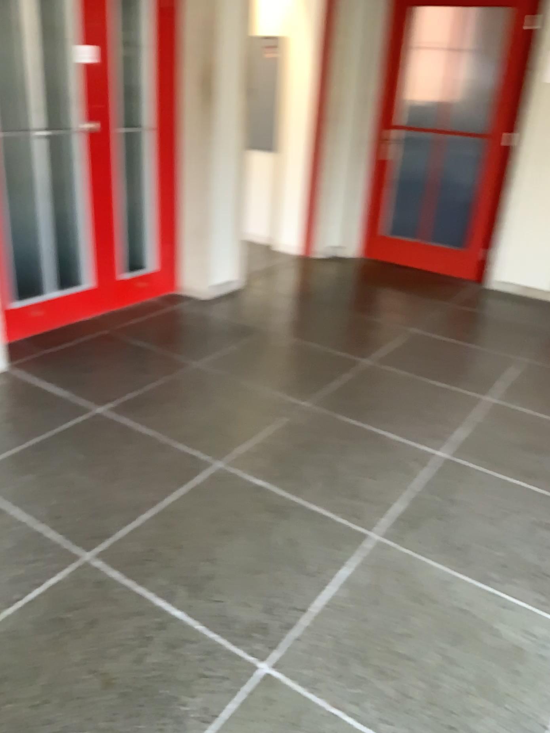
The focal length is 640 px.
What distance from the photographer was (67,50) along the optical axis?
10.7ft

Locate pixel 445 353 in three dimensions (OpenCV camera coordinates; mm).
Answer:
(1012, -79, 3811)

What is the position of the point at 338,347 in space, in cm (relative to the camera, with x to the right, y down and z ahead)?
(37, -11, 377)

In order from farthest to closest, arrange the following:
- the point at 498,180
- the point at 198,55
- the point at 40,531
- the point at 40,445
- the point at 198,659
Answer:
the point at 498,180 → the point at 198,55 → the point at 40,445 → the point at 40,531 → the point at 198,659

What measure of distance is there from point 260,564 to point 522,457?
135 centimetres

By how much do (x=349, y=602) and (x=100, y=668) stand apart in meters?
0.74

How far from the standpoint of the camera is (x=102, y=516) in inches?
87.0

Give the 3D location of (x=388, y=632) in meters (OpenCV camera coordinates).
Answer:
(0.33, 0.77, 1.85)

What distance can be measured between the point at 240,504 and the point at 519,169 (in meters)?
3.67

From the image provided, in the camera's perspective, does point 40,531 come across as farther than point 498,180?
No

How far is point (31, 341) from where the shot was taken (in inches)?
137

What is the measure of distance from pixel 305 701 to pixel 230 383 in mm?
1807

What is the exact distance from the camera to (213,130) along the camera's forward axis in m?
4.06

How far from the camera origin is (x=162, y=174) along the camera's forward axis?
424 centimetres

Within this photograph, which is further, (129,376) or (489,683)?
(129,376)

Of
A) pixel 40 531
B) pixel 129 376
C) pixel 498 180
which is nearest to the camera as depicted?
pixel 40 531

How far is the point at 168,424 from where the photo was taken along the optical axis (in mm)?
2808

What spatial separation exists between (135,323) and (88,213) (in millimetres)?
693

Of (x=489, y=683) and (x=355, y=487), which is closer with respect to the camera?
(x=489, y=683)

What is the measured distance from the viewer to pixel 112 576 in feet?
6.44

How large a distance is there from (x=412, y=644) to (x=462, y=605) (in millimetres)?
248

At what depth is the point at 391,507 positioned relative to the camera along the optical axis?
2388mm

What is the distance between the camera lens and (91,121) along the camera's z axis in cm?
350
